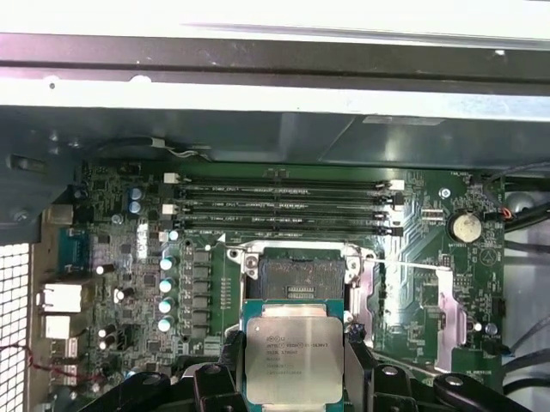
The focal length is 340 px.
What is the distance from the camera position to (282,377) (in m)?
0.150

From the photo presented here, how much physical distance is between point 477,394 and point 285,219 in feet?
0.508

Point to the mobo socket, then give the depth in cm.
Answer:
(301,273), 23.5 cm

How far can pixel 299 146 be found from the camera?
18.5cm

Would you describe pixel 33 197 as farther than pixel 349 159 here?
No

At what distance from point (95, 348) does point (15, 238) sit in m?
0.094

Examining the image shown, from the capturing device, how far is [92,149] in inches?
7.26

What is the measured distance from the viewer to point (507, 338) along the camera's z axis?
25.1 cm

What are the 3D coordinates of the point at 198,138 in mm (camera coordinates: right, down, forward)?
(-40, -39, 183)

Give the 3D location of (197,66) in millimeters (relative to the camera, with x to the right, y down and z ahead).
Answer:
(-20, -37, 88)

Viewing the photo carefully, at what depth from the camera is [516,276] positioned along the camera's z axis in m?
0.253

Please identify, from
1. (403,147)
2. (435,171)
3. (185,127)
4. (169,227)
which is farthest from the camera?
(435,171)

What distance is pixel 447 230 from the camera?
0.239 m

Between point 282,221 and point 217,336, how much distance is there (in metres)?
0.092

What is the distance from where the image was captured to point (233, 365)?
123 millimetres

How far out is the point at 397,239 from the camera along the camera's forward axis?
0.239 meters

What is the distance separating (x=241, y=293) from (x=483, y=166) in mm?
185

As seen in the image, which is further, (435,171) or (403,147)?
(435,171)
